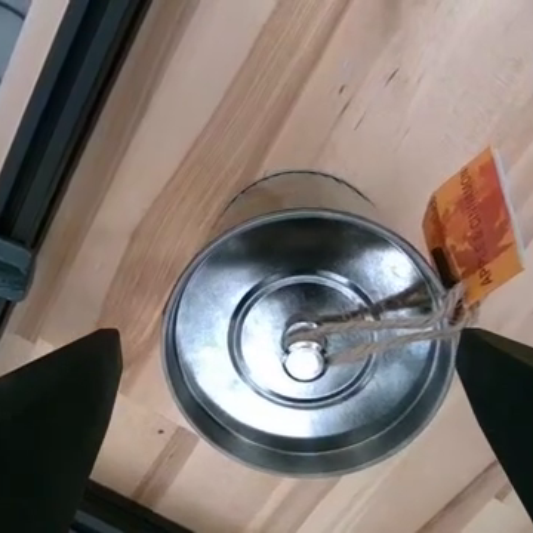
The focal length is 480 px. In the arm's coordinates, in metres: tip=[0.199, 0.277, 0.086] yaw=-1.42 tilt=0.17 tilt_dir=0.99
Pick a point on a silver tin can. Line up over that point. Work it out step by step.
Silver tin can: pixel (301, 261)
Where the gripper would land: (297, 340)
Offset right in the picture ≈ 0.000 m
Offset up in the picture ≈ 0.019 m
Picture right, in the arm's axes = (cos(yaw), sin(yaw)) = (cos(-1.42), sin(-1.42)) = (0.150, -0.989)
Picture up, in the arm's axes = (-sin(yaw), cos(yaw)) = (0.989, 0.150)
Move = offset right × picture right + offset up × picture up = 0.000 × (0.150, -0.989) + 0.019 × (0.989, 0.150) = (0.019, 0.003) m
Target = tip + move = (0.199, 0.277) + (0.019, 0.003) = (0.218, 0.280) m
Distance to move = √(0.019² + 0.003²) = 0.019 m
Lined up before moving (within 0.02 m)? 0.019 < 0.02, so yes
